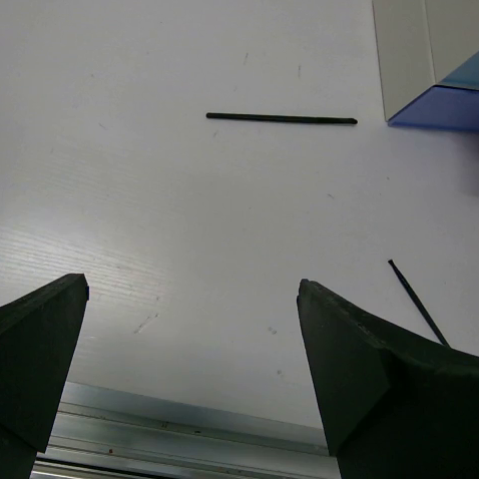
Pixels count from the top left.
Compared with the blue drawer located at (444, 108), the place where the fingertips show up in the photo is lower.
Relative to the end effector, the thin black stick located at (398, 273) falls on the right.
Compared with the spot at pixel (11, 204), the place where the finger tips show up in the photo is lower.
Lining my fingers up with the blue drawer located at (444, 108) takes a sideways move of 26.7 centimeters right.
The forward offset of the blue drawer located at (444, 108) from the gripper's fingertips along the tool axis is 30.8 centimeters.
